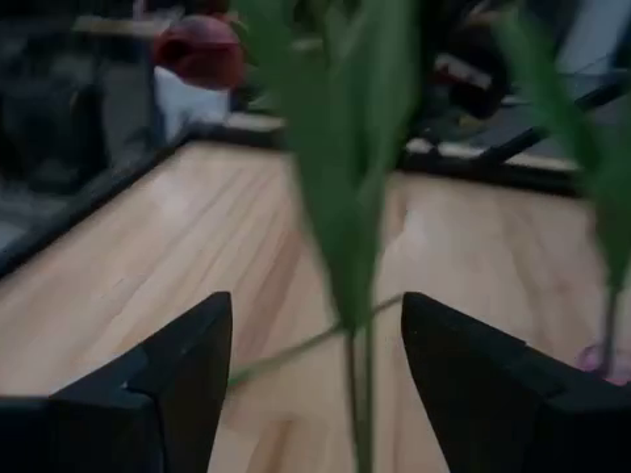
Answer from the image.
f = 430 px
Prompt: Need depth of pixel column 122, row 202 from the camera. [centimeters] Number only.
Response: 56.3

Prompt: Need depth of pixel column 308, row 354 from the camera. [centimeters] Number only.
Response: 37.1

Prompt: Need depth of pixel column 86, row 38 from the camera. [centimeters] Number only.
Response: 313.0

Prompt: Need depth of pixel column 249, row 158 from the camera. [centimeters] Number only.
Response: 73.6

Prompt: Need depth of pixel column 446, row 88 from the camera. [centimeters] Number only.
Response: 33.0

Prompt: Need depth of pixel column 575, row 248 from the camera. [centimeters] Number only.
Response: 57.6

